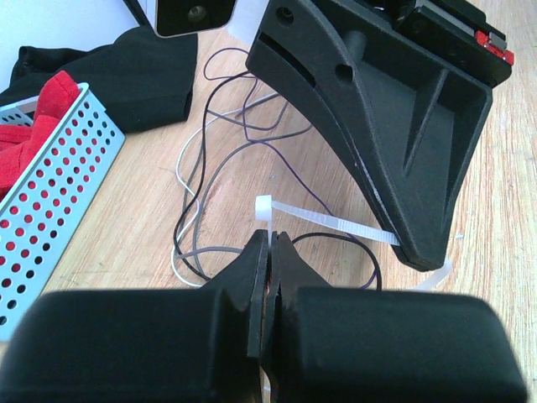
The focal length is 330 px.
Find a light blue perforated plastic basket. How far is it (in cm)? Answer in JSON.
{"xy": [44, 209], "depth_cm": 33.3}
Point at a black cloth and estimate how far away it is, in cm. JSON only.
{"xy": [140, 75], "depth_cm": 48.8}
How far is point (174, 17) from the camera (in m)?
0.155
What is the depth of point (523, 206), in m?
0.209
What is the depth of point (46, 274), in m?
0.334
